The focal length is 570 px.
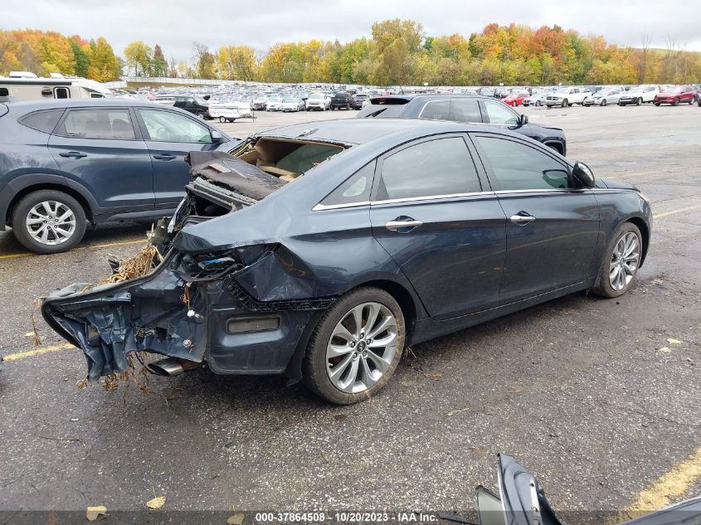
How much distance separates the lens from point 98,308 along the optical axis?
9.95 feet

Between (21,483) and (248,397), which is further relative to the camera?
(248,397)

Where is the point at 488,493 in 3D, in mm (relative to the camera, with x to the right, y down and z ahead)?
(443, 744, 1826)

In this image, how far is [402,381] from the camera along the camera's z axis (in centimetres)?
375

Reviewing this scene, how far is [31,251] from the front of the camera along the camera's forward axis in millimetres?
6762

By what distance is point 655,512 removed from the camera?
60.7 inches

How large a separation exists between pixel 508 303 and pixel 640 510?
68.7 inches

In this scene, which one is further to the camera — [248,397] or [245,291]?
[248,397]

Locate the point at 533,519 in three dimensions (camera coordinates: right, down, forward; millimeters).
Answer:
(506, 713, 1575)

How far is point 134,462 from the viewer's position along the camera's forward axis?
294 centimetres

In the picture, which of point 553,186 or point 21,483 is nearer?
point 21,483

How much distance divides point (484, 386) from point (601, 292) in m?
2.03

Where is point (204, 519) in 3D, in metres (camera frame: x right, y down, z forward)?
(-0.66, 1.16, 2.57)

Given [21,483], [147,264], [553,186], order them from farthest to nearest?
[553,186], [147,264], [21,483]

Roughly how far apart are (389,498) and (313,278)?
1.16 metres

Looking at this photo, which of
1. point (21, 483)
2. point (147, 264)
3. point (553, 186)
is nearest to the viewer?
point (21, 483)

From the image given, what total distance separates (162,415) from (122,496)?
68 cm

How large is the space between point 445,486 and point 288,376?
106cm

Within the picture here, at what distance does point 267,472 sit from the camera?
114 inches

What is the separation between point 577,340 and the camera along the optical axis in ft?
14.3

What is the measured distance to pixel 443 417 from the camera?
3.32 meters

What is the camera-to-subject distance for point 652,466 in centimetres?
291

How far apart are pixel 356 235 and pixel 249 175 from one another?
98cm
